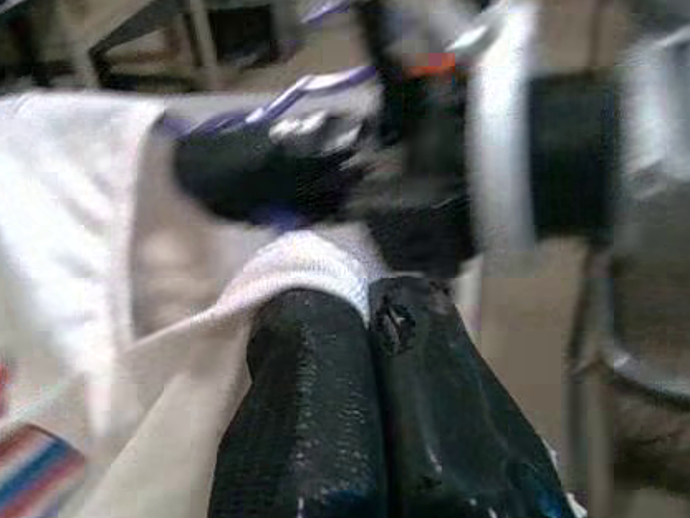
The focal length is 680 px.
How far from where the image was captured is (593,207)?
17.7 centimetres

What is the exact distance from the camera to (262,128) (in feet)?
0.732

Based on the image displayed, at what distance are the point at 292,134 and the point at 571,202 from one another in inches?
3.52

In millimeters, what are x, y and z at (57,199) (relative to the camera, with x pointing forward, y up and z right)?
(278, 25, -123)

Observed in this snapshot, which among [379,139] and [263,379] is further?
[379,139]

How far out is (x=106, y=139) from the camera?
27.6cm

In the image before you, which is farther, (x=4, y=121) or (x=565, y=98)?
(x=4, y=121)

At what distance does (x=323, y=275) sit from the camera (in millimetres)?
90

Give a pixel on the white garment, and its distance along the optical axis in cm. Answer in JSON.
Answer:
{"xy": [100, 235], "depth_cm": 26.5}

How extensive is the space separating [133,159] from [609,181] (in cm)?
17.6

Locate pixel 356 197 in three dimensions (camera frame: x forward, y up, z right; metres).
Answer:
(0.193, 0.017, 0.003)

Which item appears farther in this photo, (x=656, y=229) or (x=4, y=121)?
(x=4, y=121)

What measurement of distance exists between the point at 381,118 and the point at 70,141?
6.05 inches

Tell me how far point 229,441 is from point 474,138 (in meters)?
0.130

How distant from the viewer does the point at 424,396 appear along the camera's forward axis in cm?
6.8

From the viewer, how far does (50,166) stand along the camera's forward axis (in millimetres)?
286

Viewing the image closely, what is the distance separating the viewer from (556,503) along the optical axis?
0.062 metres

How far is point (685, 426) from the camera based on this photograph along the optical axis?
2.102 feet
